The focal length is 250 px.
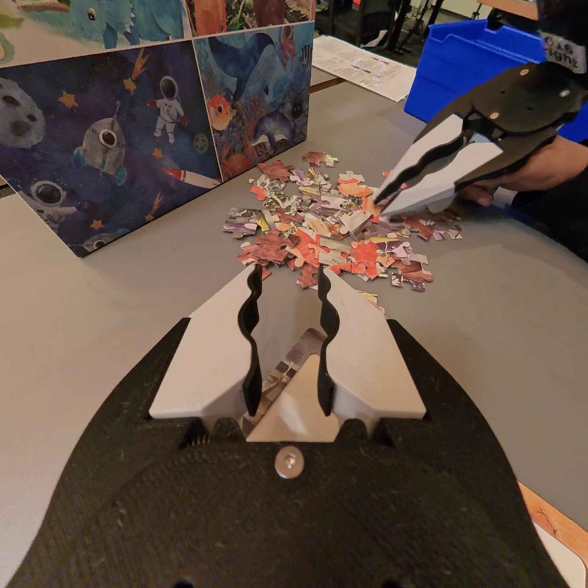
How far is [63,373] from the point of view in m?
0.153

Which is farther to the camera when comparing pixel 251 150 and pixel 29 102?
pixel 251 150

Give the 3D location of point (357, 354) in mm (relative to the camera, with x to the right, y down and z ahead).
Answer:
(21, 19, 80)

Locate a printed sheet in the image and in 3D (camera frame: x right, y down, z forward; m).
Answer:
(359, 66), at (0.140, -0.484, 0.526)

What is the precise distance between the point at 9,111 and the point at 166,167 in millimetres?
91

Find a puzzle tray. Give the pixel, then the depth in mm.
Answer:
(299, 356), 178 mm

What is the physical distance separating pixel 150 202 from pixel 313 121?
0.932ft

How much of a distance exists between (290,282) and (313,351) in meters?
0.063

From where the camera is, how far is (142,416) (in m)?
0.062

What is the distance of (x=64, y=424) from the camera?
13.9cm

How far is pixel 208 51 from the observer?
0.634ft

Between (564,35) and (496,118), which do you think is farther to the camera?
(496,118)

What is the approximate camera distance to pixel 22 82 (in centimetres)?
13.1

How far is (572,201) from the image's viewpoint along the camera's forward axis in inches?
9.93

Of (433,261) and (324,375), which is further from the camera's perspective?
(433,261)

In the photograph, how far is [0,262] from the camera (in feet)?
0.612

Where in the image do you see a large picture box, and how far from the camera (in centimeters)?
(127, 133), 17.9 centimeters

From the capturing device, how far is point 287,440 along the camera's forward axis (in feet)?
0.492

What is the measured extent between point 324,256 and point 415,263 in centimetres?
9.3

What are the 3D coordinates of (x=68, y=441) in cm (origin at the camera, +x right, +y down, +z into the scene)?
(-12.4, 8.1, 13.6)

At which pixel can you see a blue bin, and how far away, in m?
(471, 63), 0.339 m

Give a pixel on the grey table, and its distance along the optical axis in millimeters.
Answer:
(143, 302), 184 millimeters
